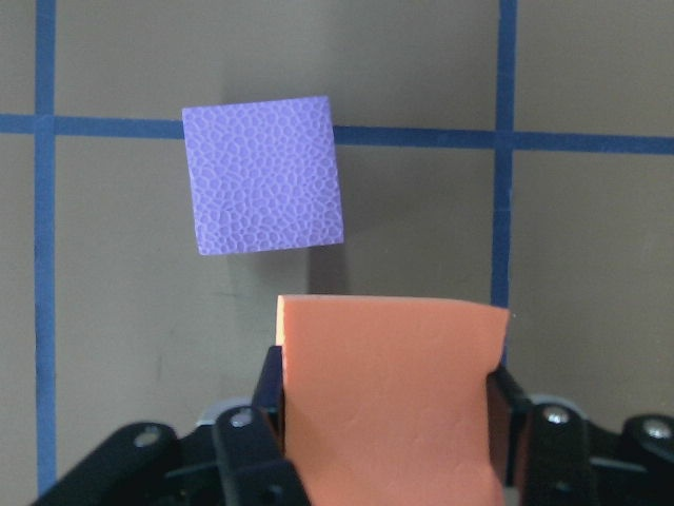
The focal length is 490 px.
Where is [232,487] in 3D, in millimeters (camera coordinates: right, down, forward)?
(-19, 39, 80)

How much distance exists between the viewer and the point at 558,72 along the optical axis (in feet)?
0.873

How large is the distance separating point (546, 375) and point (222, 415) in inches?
8.47

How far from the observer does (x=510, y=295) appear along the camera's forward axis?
0.269m

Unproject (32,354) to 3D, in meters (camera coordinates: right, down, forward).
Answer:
(-0.164, 0.054, 0.257)

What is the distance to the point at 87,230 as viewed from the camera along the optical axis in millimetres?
256

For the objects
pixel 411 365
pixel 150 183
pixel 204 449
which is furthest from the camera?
pixel 150 183

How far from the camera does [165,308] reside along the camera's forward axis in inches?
10.23

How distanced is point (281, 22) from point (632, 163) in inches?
8.04

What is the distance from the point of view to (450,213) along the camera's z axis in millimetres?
265

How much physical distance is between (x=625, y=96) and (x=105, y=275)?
29.5 centimetres

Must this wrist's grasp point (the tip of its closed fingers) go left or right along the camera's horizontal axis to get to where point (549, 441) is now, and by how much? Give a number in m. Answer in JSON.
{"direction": "right", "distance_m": 0.029}

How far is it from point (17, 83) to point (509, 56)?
0.258 m

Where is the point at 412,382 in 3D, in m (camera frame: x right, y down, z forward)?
(0.018, 0.036, 0.137)

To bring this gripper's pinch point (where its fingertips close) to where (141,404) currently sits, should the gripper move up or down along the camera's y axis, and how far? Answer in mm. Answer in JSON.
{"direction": "down", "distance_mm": 42}

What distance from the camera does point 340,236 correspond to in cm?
20.1

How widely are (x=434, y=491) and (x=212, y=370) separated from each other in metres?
0.160

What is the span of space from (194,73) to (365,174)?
104 mm

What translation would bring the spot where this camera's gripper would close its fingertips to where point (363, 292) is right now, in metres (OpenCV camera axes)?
(-0.002, -0.017, 0.106)

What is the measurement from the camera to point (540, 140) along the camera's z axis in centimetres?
26.7

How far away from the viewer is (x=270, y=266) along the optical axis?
0.859 ft

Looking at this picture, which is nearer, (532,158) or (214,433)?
(214,433)

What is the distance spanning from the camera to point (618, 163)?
0.883ft

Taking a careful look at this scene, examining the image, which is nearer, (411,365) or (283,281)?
(411,365)

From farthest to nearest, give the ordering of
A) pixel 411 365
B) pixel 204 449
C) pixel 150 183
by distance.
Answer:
pixel 150 183, pixel 411 365, pixel 204 449

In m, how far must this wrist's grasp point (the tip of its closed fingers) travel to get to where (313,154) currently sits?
0.091

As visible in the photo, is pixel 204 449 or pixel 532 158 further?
pixel 532 158
